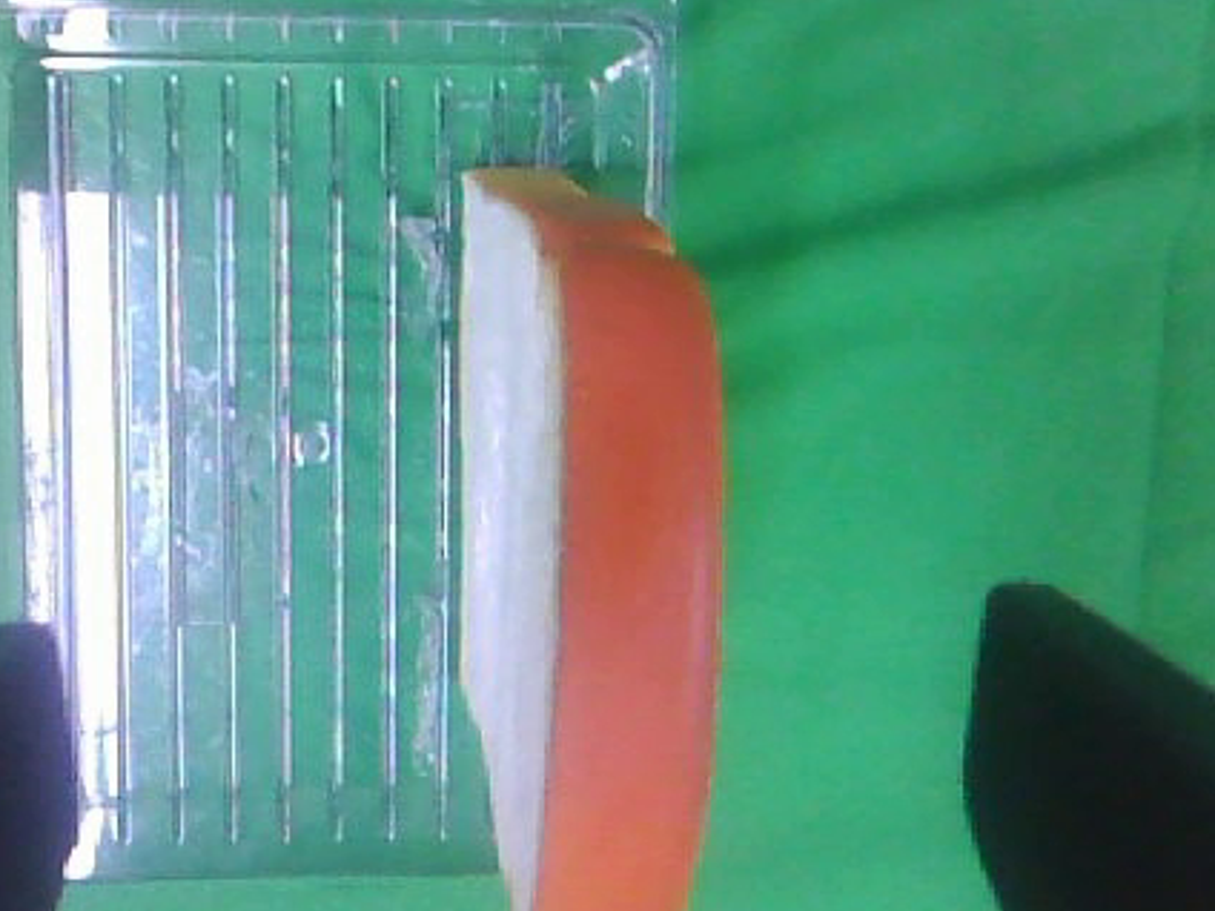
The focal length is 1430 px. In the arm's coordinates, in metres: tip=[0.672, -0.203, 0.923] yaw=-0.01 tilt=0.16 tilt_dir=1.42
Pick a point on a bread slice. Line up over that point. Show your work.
Bread slice: pixel (591, 370)
Where the gripper would land: (463, 335)
Error right in the image ≈ 0.013 m
Error up in the image ≈ 0.018 m, after correcting for the viewing angle (in raw pixels, the point is below the landing spot)
Image right, in the arm's axes = (cos(yaw), sin(yaw)) = (cos(-0.01), sin(-0.01)) = (1.000, -0.010)
Image up, in the arm's axes = (-sin(yaw), cos(yaw)) = (0.010, 1.000)
Move = error right × image right + error up × image up = 0.013 × (1.000, -0.010) + 0.018 × (0.010, 1.000) = (0.013, 0.018) m
Target = tip + move = (0.672, -0.203) + (0.013, 0.018) = (0.685, -0.185) m
Length of the move = √(0.013² + 0.018²) = 0.022 m
Lined up to begin with (within 0.02 m)? 0.022 ≥ 0.02, so no
